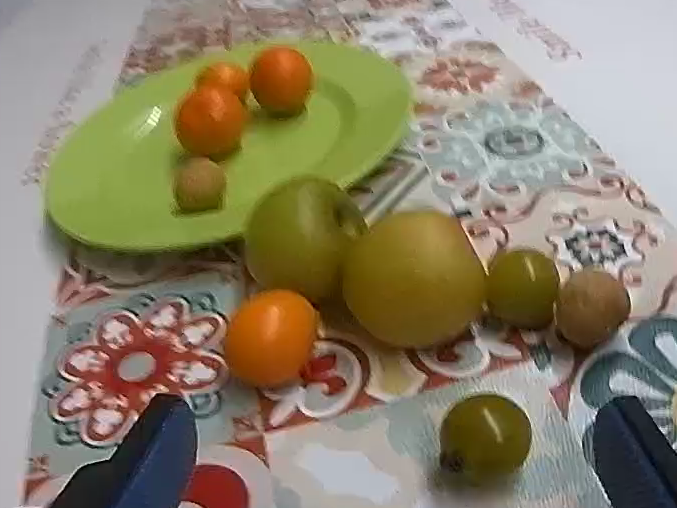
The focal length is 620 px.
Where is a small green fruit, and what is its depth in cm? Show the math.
Pixel: (522, 289)
Opposite edges: (523, 248), (523, 330)
Size in the image = 330 − 248 = 82 px
Physical size ≈ 3.1 cm
Depth = focal length × physical size / size in the image = 620 × 3.1 / 82 = 23.4 cm
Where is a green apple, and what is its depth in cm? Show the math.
Pixel: (302, 237)
Opposite edges: (280, 288), (325, 180)
Size in the image = √((325 − 280)² + (288 − 180)²) = 117 px
Physical size ≈ 4.5 cm
Depth = focal length × physical size / size in the image = 620 × 4.5 / 117 = 23.8 cm
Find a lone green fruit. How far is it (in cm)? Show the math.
Pixel: (484, 434)
Opposite edges: (439, 440), (532, 440)
Size in the image = 532 − 439 = 93 px
Physical size ≈ 2.8 cm
Depth = focal length × physical size / size in the image = 620 × 2.8 / 93 = 18.7 cm
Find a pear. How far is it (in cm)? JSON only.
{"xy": [414, 277], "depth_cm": 20.4}
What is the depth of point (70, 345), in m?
0.249
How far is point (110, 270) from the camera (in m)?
0.286
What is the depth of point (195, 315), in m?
0.257
